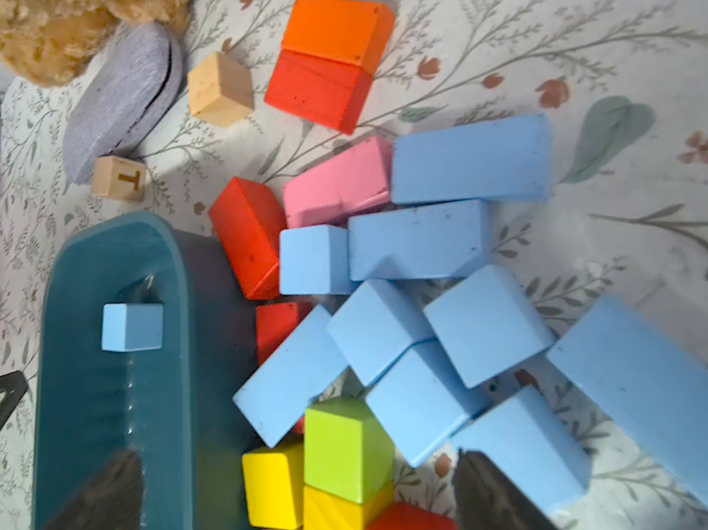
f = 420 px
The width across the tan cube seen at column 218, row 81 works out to 0.040 m.
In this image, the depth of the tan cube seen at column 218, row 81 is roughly 0.253 m.
